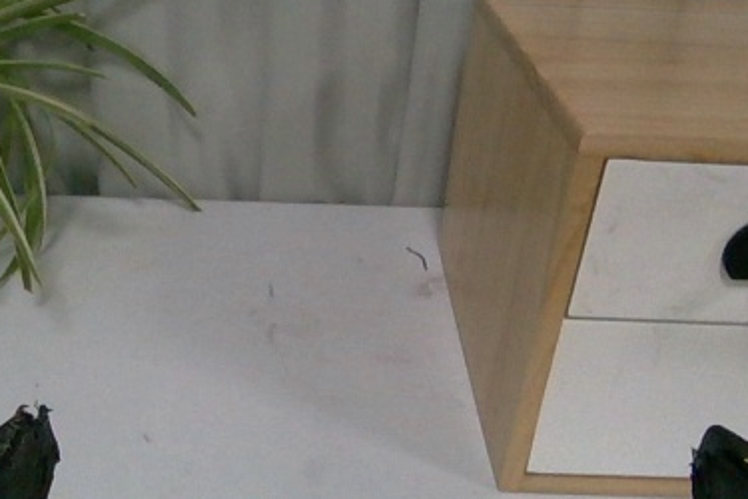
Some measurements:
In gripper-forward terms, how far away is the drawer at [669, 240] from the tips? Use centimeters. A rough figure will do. 22 centimeters
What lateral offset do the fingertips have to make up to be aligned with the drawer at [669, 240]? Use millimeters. Right 156 millimeters
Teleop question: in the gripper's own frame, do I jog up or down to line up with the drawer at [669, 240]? Down
